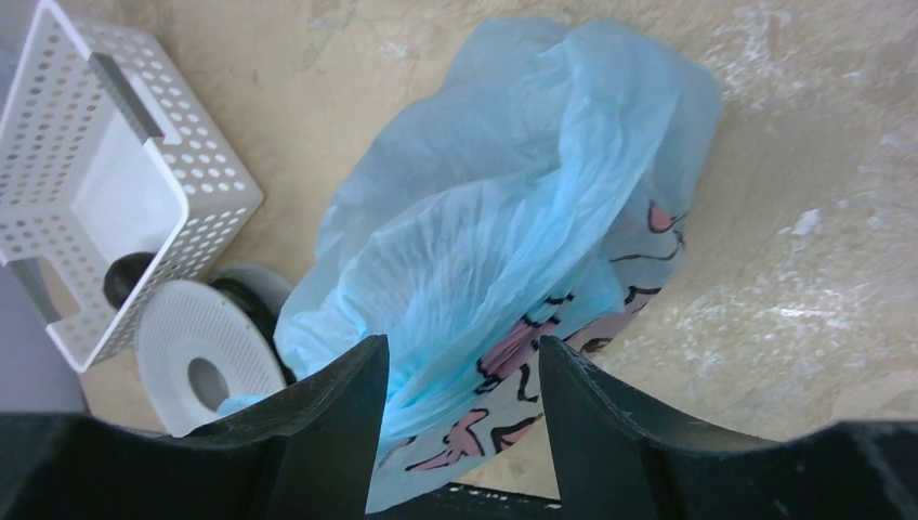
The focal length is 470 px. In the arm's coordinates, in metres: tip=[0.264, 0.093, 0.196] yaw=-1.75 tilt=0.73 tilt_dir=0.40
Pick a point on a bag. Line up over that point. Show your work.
Bag: at (509, 217)
Where the gripper would land: (468, 344)
Offset right in the picture ~ 0.008 m
Offset up in the picture ~ 0.040 m
Picture right, in the arm's axes = (cos(yaw), sin(yaw)) = (cos(-1.75), sin(-1.75)) = (-0.178, -0.984)
Picture up, in the arm's axes = (-sin(yaw), cos(yaw)) = (0.984, -0.178)
Move = offset right * picture right + offset up * picture up = 0.008 * (-0.178, -0.984) + 0.040 * (0.984, -0.178) = (0.038, -0.015) m
New position = tip + move = (0.264, 0.093) + (0.038, -0.015) = (0.302, 0.078) m
Length of the move = sqrt(0.038**2 + (-0.015)**2) = 0.041 m
Lined up to begin with (within 0.02 m)? 0.041 >= 0.02, so no
